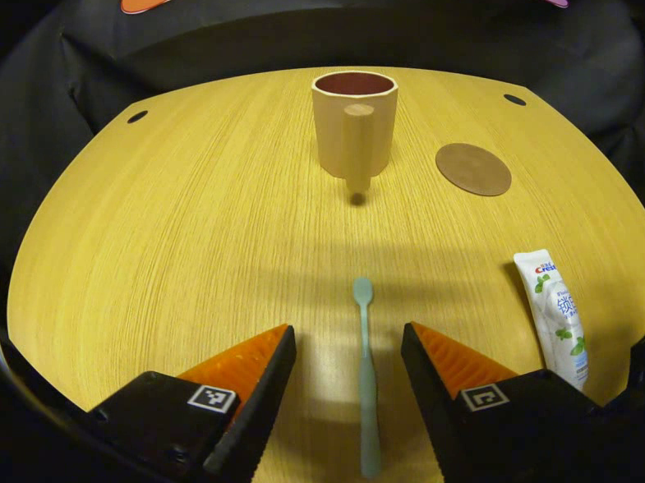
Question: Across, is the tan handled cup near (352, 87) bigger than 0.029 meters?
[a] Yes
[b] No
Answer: a

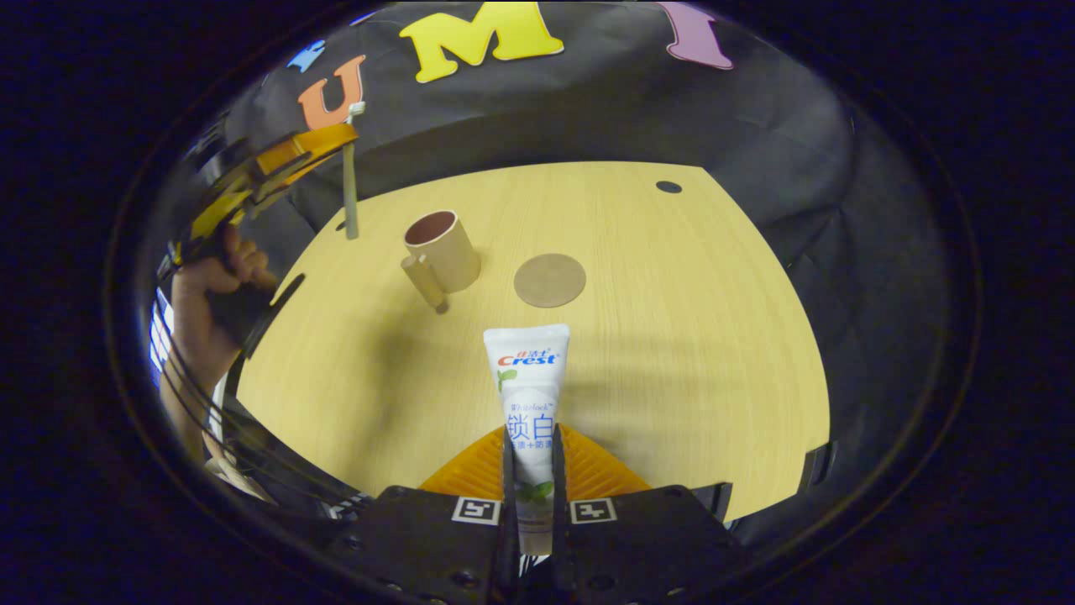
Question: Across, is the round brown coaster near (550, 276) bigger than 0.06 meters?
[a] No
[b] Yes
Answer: b

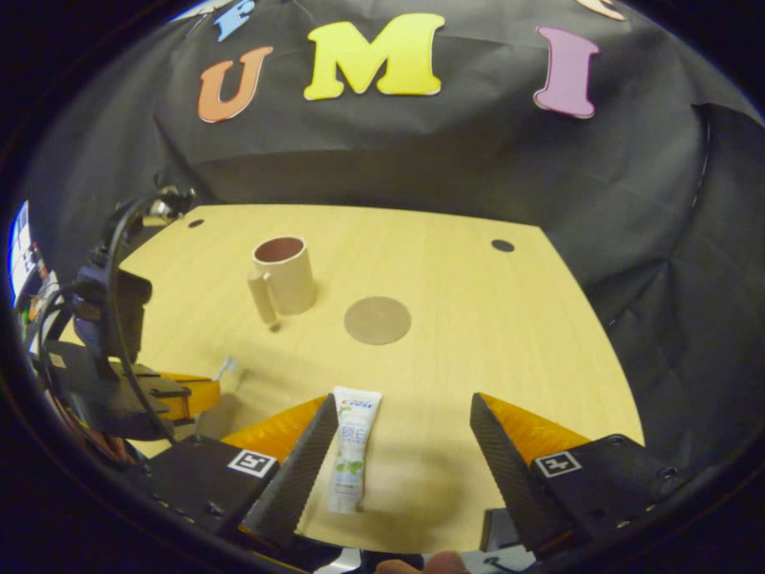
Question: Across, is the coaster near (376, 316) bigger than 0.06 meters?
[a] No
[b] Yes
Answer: b

